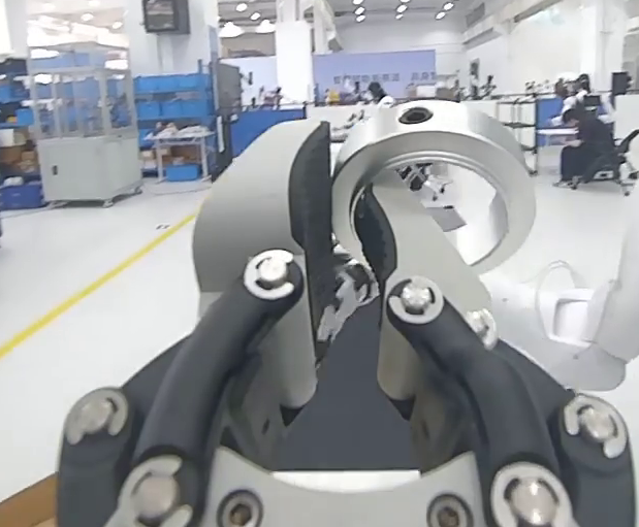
pixel column 269, row 349 observed depth = 0.09 m
pixel column 184, row 427 depth from viewpoint = 0.07 m
d(pixel column 118, row 307, pixel column 202, row 371) = 3.45 m
